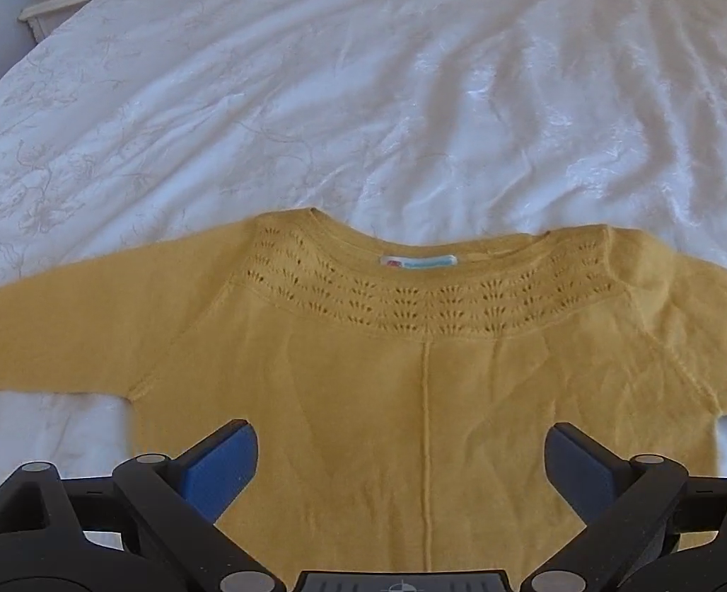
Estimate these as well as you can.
The z-distance from the camera to the point at column 684, row 82 is 59.1 centimeters.
The camera is separated from the point at column 247, row 575 by 6.4 centimeters.
The camera depth at the white bed located at column 443, row 84 is 59.1 centimeters.
The 3D distance between the white bed located at column 443, row 84 and the yellow knit sweater located at column 422, row 389 comes to 39.3 centimeters.
Between the yellow knit sweater located at column 422, row 389 and the point at column 435, row 212, the greater distance from the camera belongs to the point at column 435, row 212.
As for the point at column 687, row 192 and the point at column 177, row 397, the farther away is the point at column 687, row 192.
